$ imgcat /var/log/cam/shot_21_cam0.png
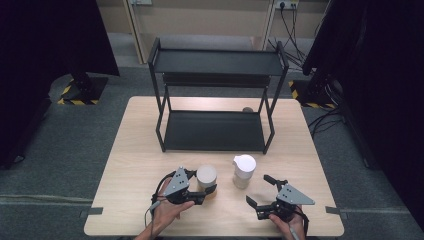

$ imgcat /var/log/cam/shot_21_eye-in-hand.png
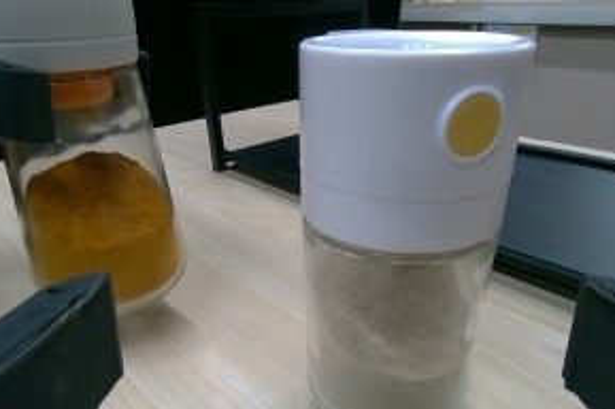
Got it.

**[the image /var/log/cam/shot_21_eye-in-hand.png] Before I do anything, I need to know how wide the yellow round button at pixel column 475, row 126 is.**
Roughly 0.014 meters.

